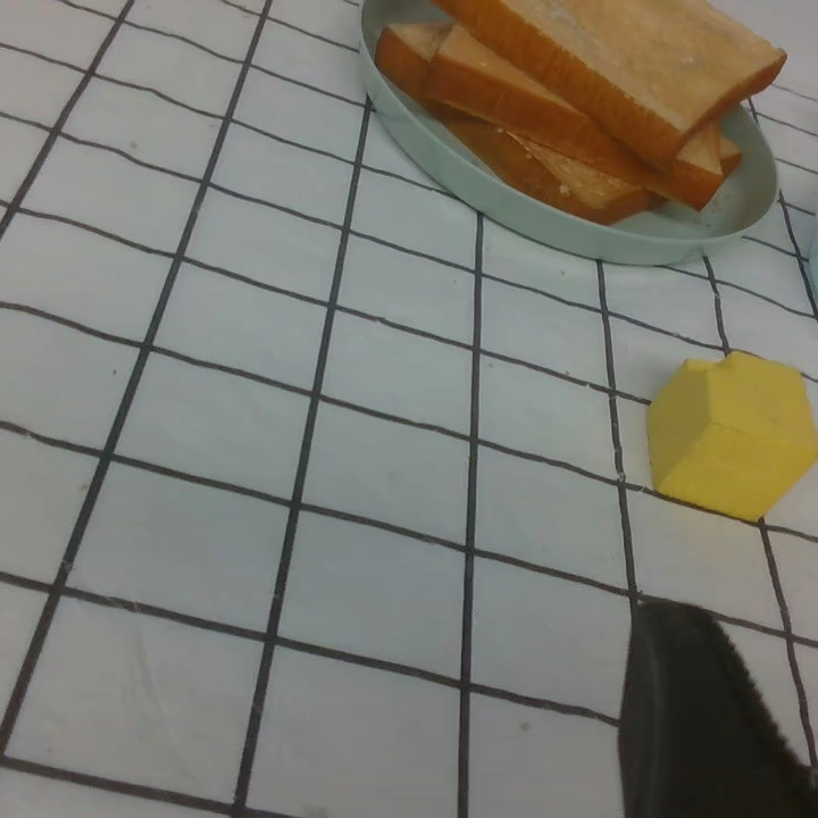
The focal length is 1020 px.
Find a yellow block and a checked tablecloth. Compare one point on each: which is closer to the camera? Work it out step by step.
Yellow block: at (731, 435), depth ≈ 28.2 cm
Checked tablecloth: at (116, 399), depth ≈ 25.0 cm
Depths: 25.0 < 28.2
Closer: checked tablecloth
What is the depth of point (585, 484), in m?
0.290
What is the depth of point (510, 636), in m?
0.244
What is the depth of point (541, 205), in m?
0.354
